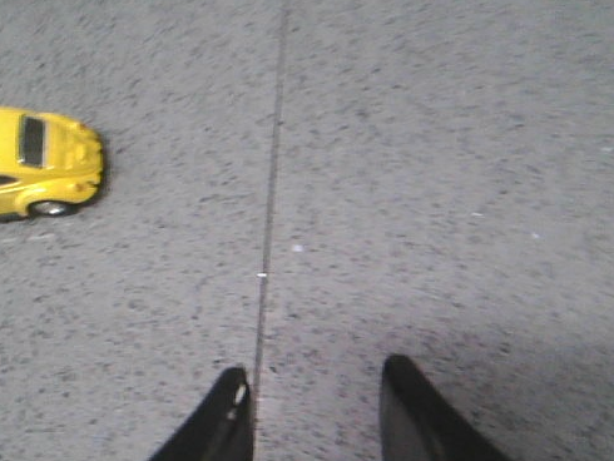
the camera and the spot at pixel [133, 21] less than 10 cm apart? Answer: No.
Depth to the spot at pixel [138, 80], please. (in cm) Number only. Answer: 32.4
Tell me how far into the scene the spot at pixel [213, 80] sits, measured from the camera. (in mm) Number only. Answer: 321
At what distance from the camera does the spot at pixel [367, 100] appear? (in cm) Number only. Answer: 31.3
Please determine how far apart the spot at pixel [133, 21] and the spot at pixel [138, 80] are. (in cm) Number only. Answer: 4.0
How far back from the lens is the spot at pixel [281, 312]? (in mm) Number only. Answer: 268
